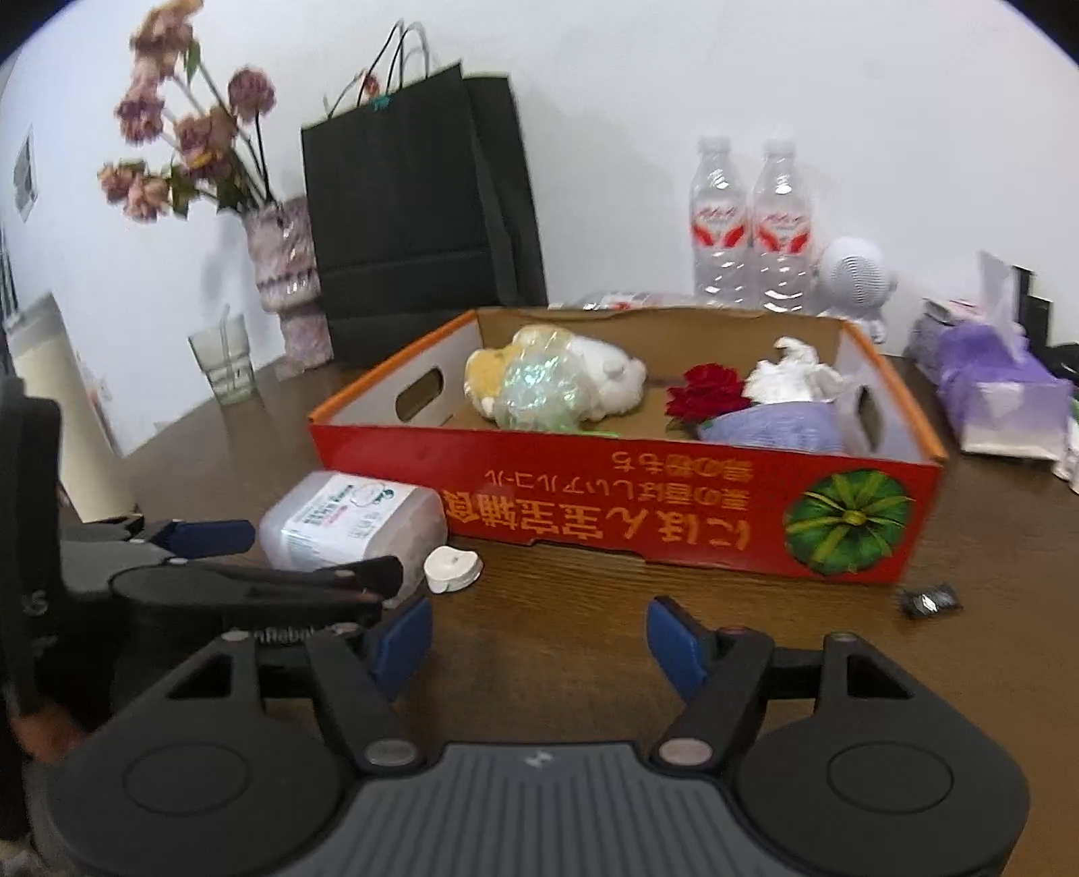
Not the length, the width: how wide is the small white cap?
Probably around 1.2 inches.
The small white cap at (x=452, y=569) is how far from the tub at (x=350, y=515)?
I'd say 2.3 inches.
